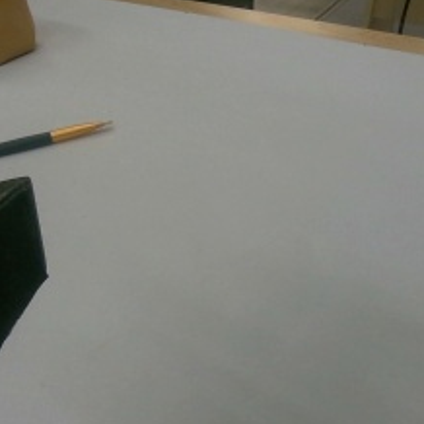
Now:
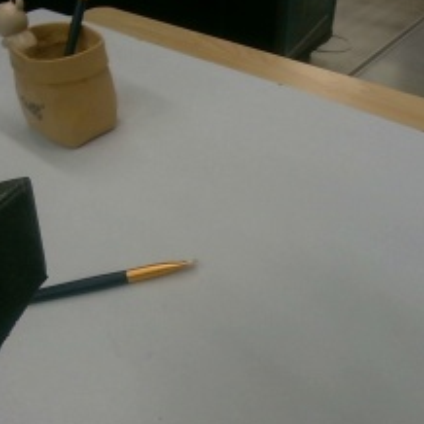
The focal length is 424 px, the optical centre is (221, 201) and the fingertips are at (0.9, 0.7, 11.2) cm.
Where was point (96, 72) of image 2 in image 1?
out of view
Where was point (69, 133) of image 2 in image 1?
out of view
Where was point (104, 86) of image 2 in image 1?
[19, 4]
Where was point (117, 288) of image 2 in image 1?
[43, 148]
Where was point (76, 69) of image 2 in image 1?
out of view
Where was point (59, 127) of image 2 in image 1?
out of view
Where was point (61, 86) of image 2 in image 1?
out of view
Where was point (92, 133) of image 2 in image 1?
[12, 52]
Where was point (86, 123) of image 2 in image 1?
[5, 38]
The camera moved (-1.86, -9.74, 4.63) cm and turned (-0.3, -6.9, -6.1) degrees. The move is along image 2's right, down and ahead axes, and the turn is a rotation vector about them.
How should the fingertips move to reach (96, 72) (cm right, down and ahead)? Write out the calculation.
In image 1: out of view, so can't triangulate
Depth by eye ~ 32.0 cm
Right of the camera = (x - centre x) * depth / focal length = (96 - 221) * 32.0 / 424 = -9.4 cm
Down from the camera = (y - centre y) * depth / focal length = (72 - 201) * 32.0 / 424 = -9.7 cm
From the fingertips = (right, down, depth) - fingertips = (-9.4, -9.7, 32.0) - (0.9, 0.7, 11.2) = (-10.3, -10.4, 20.8) cm
Would the fingertips close on that exact spot? no
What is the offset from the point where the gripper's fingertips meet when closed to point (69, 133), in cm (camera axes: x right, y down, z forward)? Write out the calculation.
In image 1: out of view, so can't triangulate
Depth by eye ~ 33.5 cm
Right of the camera = (x - centre x) * depth / focal length = (69 - 221) * 33.5 / 424 = -12.0 cm
Down from the camera = (y - centre y) * depth / focal length = (133 - 201) * 33.5 / 424 = -5.4 cm
From the fingertips = (right, down, depth) - fingertips = (-12.0, -5.4, 33.5) - (0.9, 0.7, 11.2) = (-12.9, -6.1, 22.3) cm
Would the fingertips close on that exact spot? no
